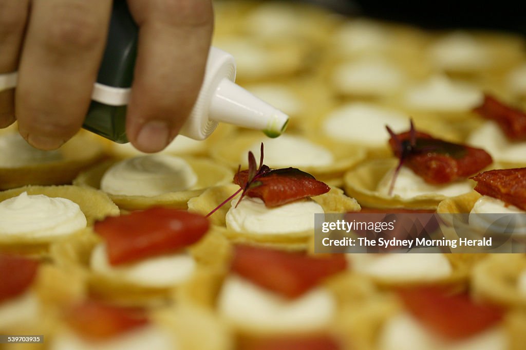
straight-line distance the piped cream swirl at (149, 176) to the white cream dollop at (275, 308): 9 cm.
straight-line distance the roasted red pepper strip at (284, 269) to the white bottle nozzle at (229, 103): 6 cm.
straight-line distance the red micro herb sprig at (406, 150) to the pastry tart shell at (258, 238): 7 cm.
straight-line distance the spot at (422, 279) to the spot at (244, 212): 6 cm.
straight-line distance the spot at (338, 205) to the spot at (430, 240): 4 cm.
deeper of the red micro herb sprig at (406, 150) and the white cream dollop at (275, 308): The red micro herb sprig.
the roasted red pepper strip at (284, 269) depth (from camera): 21 cm.
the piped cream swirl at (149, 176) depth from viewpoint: 29 cm.
